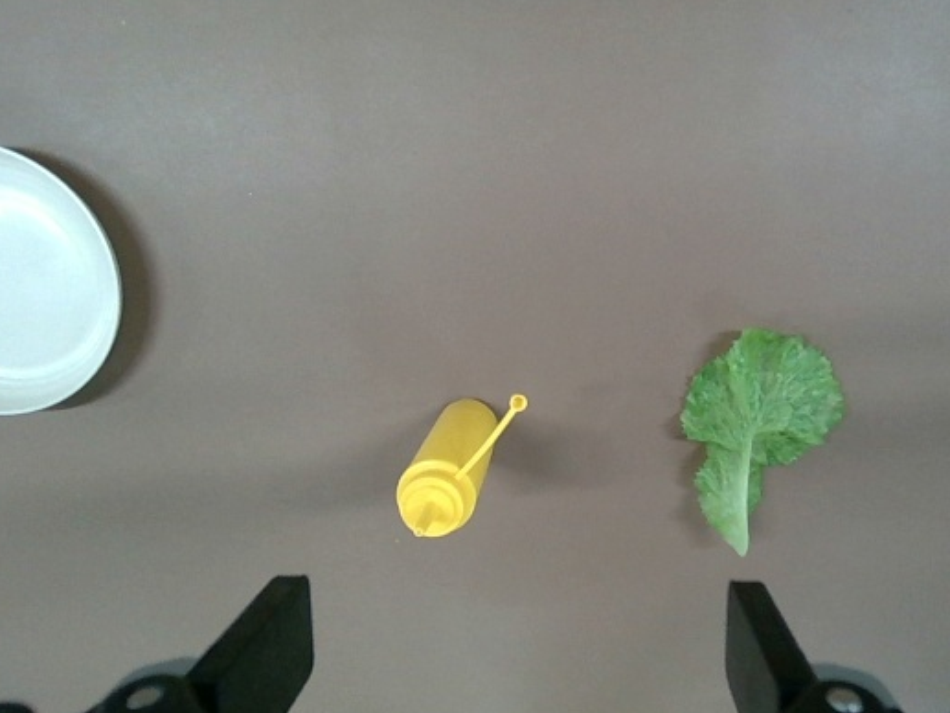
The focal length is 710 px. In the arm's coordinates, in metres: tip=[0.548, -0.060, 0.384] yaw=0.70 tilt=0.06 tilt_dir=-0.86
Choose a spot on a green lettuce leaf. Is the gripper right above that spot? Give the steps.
Green lettuce leaf: pixel (765, 401)
Where the gripper would land: (553, 331)
Offset right in the picture ~ 0.160 m
Offset up in the picture ~ -0.052 m
Picture right, in the arm's axes = (cos(yaw), sin(yaw)) = (cos(0.70), sin(0.70)) = (0.765, 0.644)
Picture up, in the arm's axes = (-sin(yaw), cos(yaw)) = (-0.644, 0.765)
Move = offset right * picture right + offset up * picture up = 0.160 * (0.765, 0.644) + (-0.052) * (-0.644, 0.765) = (0.156, 0.063) m
Goal = tip + move = (0.548, -0.060) + (0.156, 0.063) = (0.704, 0.003) m
Distance to move = sqrt(0.156**2 + 0.063**2) = 0.168 m
Lined up (within 0.02 m)? 0.168 >= 0.02, so no
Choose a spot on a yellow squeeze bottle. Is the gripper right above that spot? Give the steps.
Yellow squeeze bottle: pixel (440, 487)
Where the gripper would land: (553, 331)
Offset right in the picture ~ -0.064 m
Offset up in the picture ~ -0.069 m
Picture right, in the arm's axes = (cos(yaw), sin(yaw)) = (cos(0.70), sin(0.70)) = (0.765, 0.644)
Picture up, in the arm's axes = (-sin(yaw), cos(yaw)) = (-0.644, 0.765)
Move = offset right * picture right + offset up * picture up = -0.064 * (0.765, 0.644) + (-0.069) * (-0.644, 0.765) = (-0.005, -0.094) m
Goal = tip + move = (0.548, -0.060) + (-0.005, -0.094) = (0.543, -0.154) m
Distance to move = sqrt((-0.005)**2 + (-0.094)**2) = 0.094 m
Lined up (within 0.02 m)? 0.094 >= 0.02, so no
